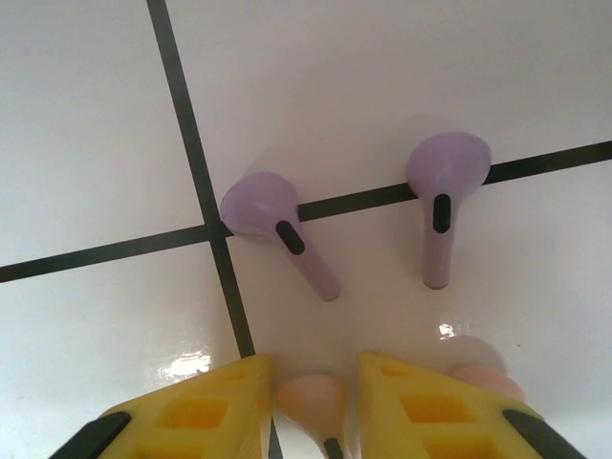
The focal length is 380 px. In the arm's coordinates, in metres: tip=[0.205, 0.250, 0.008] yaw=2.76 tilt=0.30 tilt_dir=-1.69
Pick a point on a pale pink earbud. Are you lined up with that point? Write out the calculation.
Pale pink earbud: at (316, 400)
Where the gripper would land: (314, 372)
Error right in the image ≈ 0.001 m
Error up in the image ≈ -0.005 m
Image right, in the arm's axes = (cos(yaw), sin(yaw)) = (cos(2.76), sin(2.76)) = (-0.928, 0.372)
Image up, in the arm's axes = (-sin(yaw), cos(yaw)) = (-0.372, -0.928)
Move = error right · image right + error up · image up = 0.001 · (-0.928, 0.372) + (-0.005) · (-0.372, -0.928) = (0.001, 0.005) m
New position = tip + move = (0.205, 0.250) + (0.001, 0.005) = (0.206, 0.255) m
Length of the move = √(0.001² + 0.005²) = 0.005 m
Lined up (within 0.02 m)? 0.005 < 0.02, so yes
